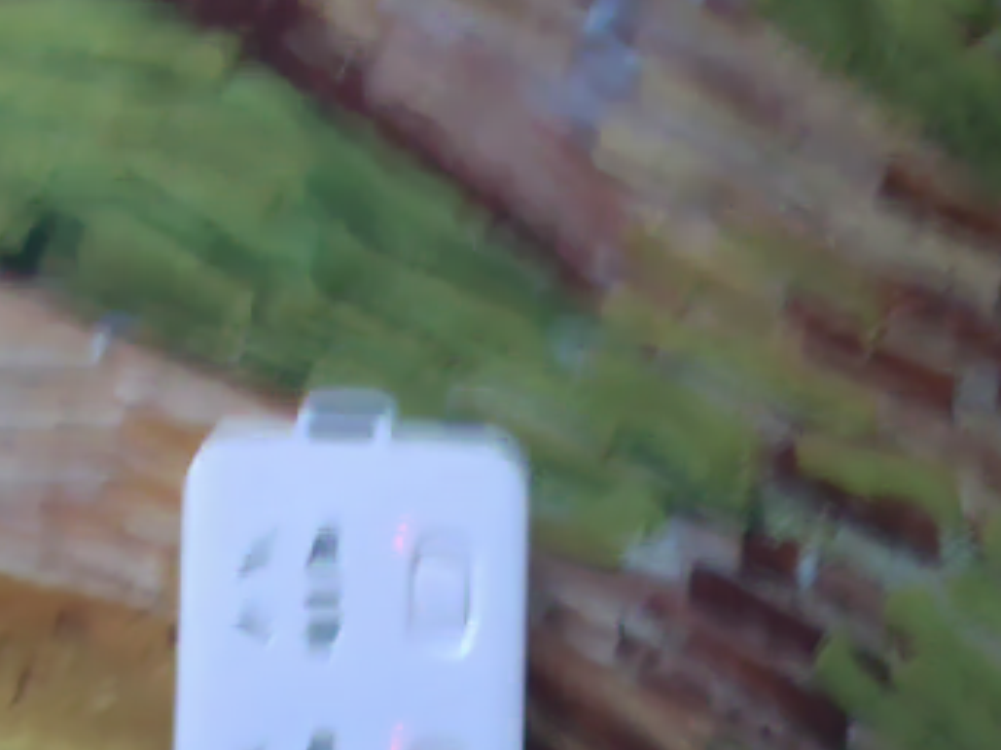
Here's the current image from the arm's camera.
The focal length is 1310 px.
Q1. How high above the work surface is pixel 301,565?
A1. It's 0.028 m up.

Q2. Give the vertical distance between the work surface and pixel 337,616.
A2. Its height is 0.029 m.

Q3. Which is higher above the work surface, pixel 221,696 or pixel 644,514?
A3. It's pixel 221,696.

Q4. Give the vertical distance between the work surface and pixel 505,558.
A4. It's 0.029 m up.

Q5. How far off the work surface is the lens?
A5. The camera is at 0.302 m.

